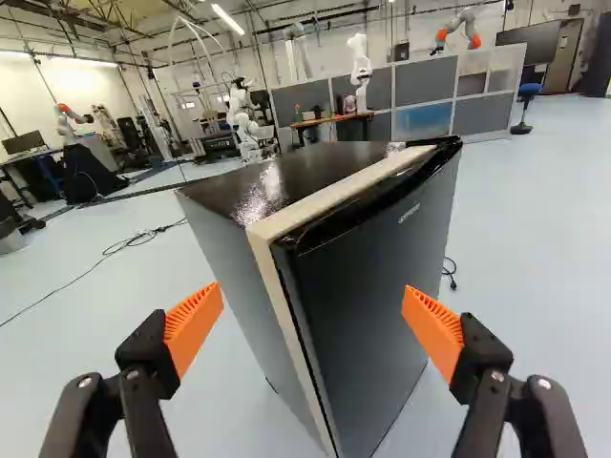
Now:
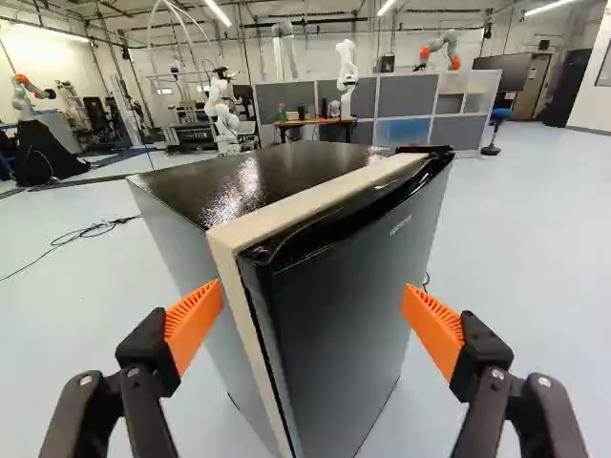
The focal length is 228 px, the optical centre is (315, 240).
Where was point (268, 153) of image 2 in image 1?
[289, 157]
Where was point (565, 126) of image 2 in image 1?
[604, 95]
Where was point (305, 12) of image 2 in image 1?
[315, 10]
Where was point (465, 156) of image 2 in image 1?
[492, 137]
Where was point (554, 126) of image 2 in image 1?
[591, 96]
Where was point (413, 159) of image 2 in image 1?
[421, 152]
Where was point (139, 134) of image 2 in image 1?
[169, 148]
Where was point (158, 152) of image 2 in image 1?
[187, 163]
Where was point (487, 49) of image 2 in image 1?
[510, 21]
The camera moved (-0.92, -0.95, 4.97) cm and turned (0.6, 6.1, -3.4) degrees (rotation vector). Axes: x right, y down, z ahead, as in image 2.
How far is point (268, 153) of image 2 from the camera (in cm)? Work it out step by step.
Match in image 1: (289, 157)
Lens distortion: small
Corrected for the turn = (289, 157) rotated by (-0.6, -6.1, 3.4) degrees = (269, 156)
Shift in y = 156 − 153 = 3 px, too small to triangulate
Depth by eye ≈ 51.3 cm
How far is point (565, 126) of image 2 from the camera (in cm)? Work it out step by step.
Match in image 1: (604, 95)
Lens distortion: too large to triangulate
Depth by eye ≈ 569.1 cm
